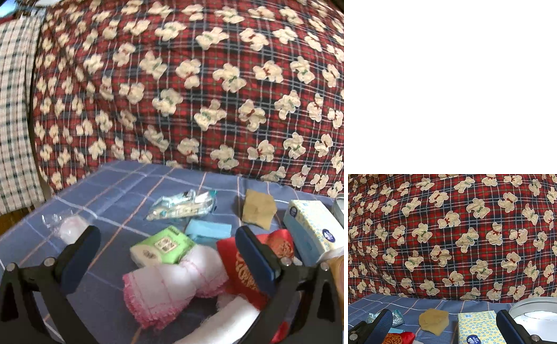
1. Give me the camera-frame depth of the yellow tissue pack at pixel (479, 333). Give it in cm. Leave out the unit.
19.0
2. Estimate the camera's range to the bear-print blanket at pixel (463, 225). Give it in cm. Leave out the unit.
40.1
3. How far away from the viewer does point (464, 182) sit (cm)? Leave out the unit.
39.9
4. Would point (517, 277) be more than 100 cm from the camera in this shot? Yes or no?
No
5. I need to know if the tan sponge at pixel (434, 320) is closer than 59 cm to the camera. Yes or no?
Yes
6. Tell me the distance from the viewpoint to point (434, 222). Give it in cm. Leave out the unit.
41.6
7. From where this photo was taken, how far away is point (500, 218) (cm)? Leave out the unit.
38.3
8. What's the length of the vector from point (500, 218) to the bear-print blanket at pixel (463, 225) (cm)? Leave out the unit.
13.0
